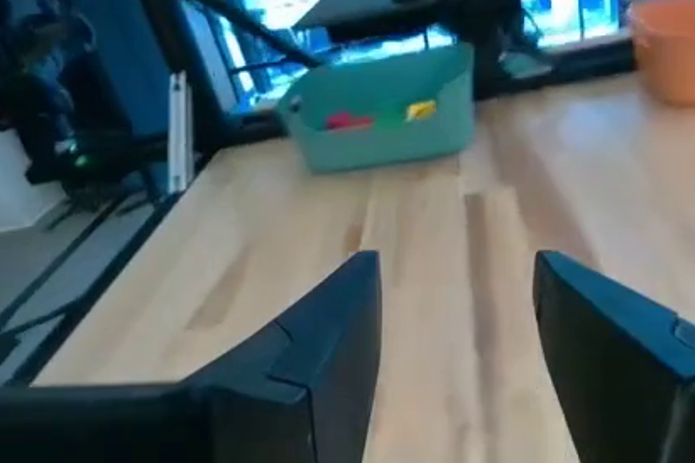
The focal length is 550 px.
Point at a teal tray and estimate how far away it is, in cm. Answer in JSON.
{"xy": [366, 90], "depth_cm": 65.2}
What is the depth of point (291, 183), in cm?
58.0
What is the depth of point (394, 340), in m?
0.346
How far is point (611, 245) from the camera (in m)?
0.381
